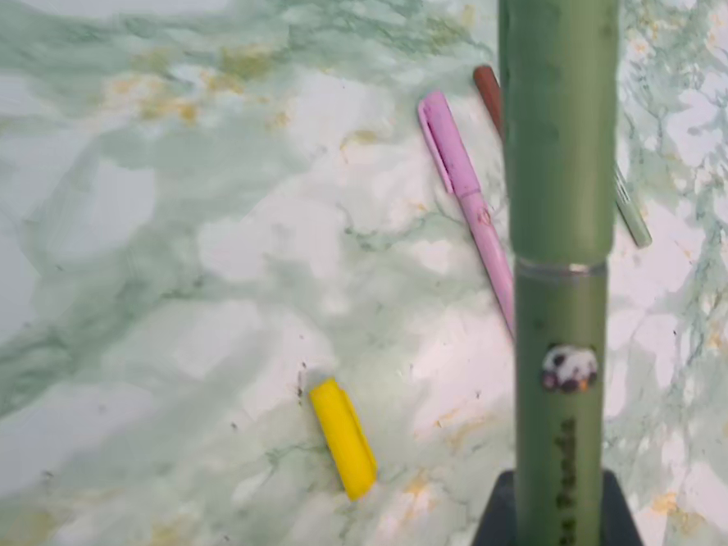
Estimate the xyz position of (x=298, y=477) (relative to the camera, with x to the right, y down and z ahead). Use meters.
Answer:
(-0.019, 0.069, 0.237)

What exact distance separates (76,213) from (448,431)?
0.531 feet

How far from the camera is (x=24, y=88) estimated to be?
0.245m

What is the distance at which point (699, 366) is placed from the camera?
31.4 centimetres

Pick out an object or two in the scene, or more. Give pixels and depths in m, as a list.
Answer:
- pale green pen (632,212): 0.321 m
- dark green pen (558,391): 0.064 m

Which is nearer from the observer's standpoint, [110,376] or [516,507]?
[516,507]

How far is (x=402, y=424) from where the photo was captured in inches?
9.94

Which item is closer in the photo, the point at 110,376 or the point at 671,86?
the point at 110,376

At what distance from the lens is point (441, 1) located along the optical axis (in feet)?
1.064

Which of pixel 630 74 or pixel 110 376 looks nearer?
pixel 110 376

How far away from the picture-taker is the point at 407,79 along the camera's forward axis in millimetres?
301

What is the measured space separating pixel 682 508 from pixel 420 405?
0.163 m

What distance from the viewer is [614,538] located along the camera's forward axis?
0.074m

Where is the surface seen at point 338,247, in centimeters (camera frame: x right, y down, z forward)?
(-0.8, -1.2, 26.4)

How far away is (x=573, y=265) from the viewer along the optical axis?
0.194ft

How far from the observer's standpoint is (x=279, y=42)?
282mm

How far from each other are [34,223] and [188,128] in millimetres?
58

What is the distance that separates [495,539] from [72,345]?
0.607 ft
